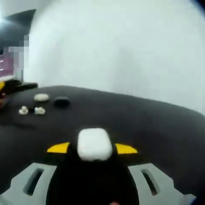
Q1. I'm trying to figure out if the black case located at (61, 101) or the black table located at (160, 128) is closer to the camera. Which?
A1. the black table

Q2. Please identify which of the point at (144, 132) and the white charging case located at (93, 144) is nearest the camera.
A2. the white charging case located at (93, 144)

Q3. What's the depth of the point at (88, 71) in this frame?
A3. 25.1 inches

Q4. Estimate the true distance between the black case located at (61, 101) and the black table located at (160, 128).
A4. 11.7 inches

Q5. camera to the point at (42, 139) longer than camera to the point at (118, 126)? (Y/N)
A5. N

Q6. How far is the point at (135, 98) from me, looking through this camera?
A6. 17.7 inches

